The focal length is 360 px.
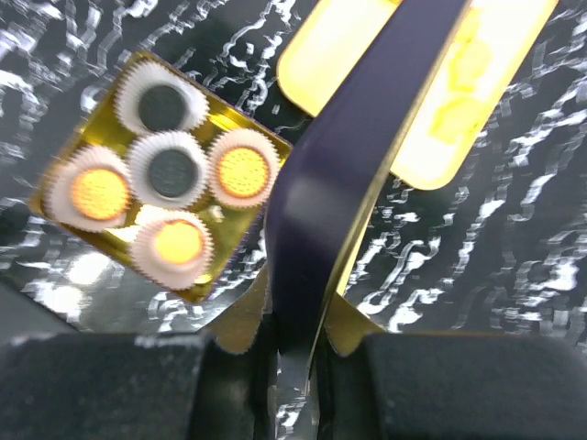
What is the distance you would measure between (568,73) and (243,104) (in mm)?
391

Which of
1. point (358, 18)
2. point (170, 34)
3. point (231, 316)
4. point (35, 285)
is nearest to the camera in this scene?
point (231, 316)

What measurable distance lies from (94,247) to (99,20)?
22.8cm

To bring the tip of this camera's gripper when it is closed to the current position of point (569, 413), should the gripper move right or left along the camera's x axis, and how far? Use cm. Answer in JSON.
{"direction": "right", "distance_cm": 2.4}

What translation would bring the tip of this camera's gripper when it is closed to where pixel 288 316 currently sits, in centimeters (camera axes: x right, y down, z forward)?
(0.0, 0.3, -6.1)

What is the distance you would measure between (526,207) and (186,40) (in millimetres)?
422

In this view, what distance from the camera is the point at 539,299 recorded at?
41.7cm

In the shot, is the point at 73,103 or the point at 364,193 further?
the point at 73,103

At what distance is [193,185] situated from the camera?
0.345 m

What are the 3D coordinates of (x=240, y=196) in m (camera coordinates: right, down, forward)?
(-0.055, -0.027, 0.354)

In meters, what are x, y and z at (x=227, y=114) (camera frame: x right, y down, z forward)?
(-0.068, -0.106, 0.345)

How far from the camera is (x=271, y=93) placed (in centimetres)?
37.8

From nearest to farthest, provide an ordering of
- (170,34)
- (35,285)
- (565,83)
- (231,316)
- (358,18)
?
(231,316) → (35,285) → (170,34) → (358,18) → (565,83)

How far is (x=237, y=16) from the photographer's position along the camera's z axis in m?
0.375

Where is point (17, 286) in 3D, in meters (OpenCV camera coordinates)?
(-0.268, 0.060, 0.341)

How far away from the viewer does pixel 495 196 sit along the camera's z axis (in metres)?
0.412

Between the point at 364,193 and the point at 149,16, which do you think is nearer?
the point at 364,193

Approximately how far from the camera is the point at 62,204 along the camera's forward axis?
0.323 meters

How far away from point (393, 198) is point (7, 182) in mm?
387

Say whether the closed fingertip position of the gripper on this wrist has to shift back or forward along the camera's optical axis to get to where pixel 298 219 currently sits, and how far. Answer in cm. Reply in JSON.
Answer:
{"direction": "back", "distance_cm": 8.0}

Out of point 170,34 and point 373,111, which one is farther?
point 170,34

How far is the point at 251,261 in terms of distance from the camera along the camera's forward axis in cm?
37.2

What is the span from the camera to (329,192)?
0.219 ft

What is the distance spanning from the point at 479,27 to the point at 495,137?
0.421 ft

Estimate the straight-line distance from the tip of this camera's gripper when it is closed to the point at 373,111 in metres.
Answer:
0.093

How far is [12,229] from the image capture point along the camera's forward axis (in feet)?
1.120
